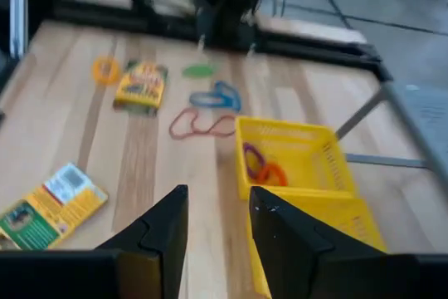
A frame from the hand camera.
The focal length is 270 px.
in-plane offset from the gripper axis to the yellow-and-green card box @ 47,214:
left by 17.3 cm and down by 11.5 cm
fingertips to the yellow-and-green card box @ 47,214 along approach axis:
15.6 cm
